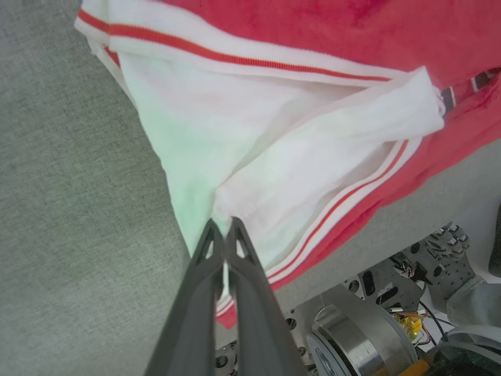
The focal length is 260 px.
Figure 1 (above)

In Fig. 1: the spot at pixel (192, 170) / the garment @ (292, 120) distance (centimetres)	5.1
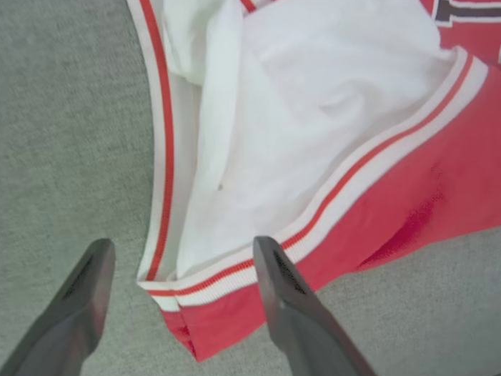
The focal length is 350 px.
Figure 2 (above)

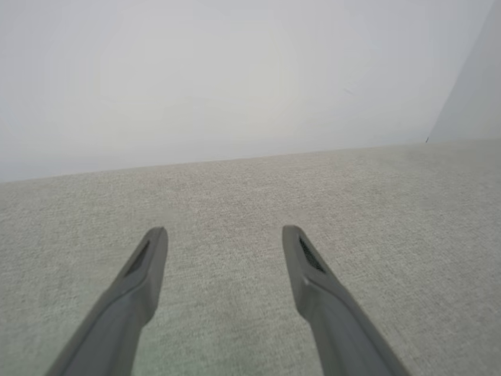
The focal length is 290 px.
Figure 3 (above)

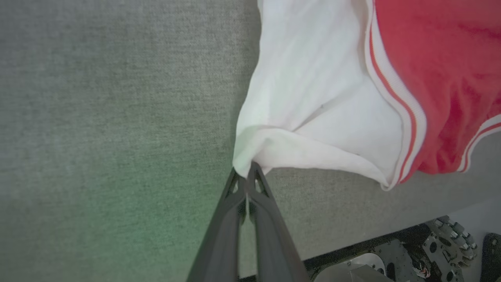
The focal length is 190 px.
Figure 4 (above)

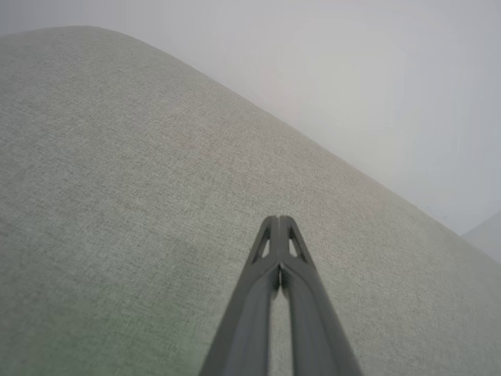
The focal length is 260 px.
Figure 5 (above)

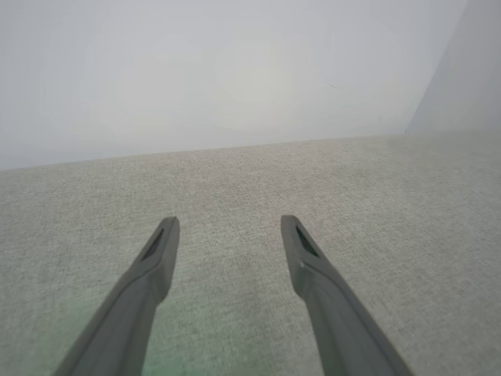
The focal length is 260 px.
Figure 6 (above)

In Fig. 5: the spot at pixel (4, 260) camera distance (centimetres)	14.4
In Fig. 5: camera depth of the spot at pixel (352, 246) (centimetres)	23.9
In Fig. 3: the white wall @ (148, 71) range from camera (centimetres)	36.8
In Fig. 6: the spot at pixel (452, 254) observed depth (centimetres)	16.3
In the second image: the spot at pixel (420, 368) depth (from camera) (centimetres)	20.5
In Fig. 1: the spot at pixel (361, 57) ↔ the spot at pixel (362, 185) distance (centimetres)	6.5
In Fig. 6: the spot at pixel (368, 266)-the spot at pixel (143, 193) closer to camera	spot at pixel (368, 266)
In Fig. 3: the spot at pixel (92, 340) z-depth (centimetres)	6.0
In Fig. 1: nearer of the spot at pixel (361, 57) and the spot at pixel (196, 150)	spot at pixel (196, 150)
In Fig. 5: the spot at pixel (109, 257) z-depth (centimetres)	16.3
